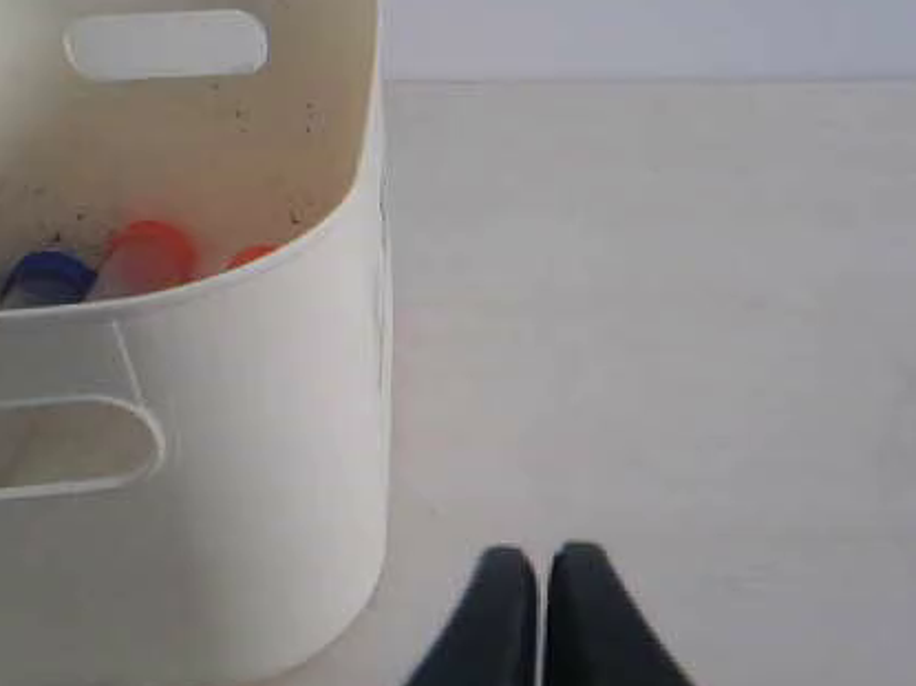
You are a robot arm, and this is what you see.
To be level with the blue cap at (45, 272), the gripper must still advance 33.2 centimetres.
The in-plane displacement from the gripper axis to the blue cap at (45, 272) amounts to 20.4 centimetres left and 6.3 centimetres down.
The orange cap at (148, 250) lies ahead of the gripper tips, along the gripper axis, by 34.9 centimetres.
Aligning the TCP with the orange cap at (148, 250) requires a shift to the left.
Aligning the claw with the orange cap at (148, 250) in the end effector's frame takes 16.7 centimetres left and 5.9 centimetres down.
